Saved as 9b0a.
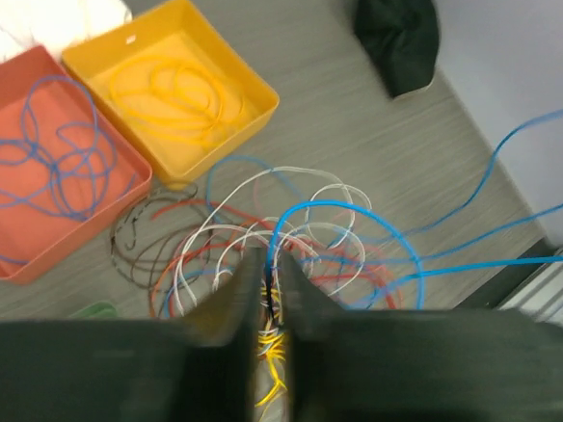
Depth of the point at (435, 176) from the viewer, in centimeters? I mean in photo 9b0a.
Approx. 62.5 cm.
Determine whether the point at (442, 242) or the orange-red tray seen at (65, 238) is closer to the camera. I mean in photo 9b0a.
The orange-red tray seen at (65, 238).
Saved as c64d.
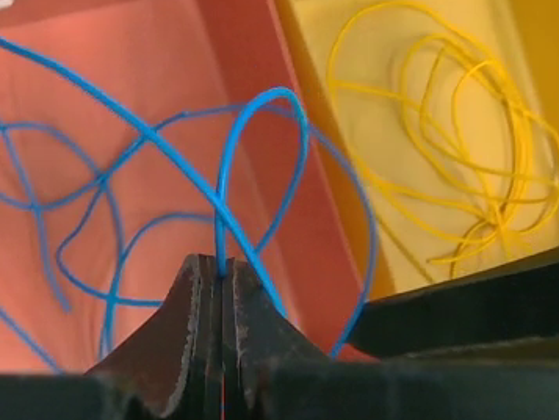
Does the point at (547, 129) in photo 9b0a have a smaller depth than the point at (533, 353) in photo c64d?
No.
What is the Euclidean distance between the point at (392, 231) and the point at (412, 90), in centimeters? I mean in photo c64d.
Approx. 7.6 cm.
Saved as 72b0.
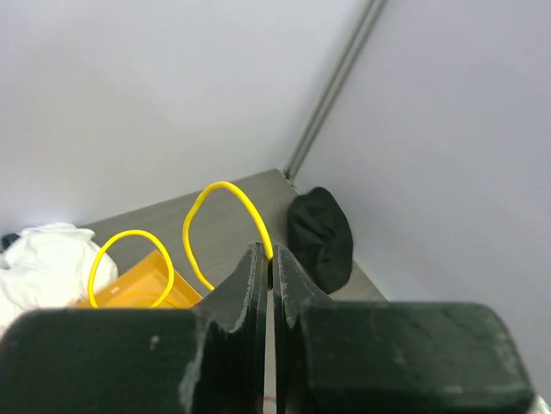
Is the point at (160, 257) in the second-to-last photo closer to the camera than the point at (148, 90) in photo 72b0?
Yes.
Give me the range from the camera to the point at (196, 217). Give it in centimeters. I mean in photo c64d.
Approx. 26.8 cm.
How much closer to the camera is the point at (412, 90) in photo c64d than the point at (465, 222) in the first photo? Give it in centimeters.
28.5 cm.
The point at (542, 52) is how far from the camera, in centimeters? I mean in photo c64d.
Approx. 35.5 cm.
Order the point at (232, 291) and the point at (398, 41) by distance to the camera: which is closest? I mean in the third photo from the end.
The point at (232, 291).
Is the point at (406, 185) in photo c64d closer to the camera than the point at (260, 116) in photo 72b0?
Yes.
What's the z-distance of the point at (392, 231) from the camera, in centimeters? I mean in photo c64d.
Approx. 31.8 cm.
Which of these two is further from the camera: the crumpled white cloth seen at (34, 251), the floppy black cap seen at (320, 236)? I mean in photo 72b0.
The floppy black cap.
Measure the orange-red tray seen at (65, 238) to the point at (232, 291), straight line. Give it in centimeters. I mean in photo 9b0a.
Approx. 34.3 cm.
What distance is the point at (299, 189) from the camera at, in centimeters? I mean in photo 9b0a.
Approx. 53.8 cm.
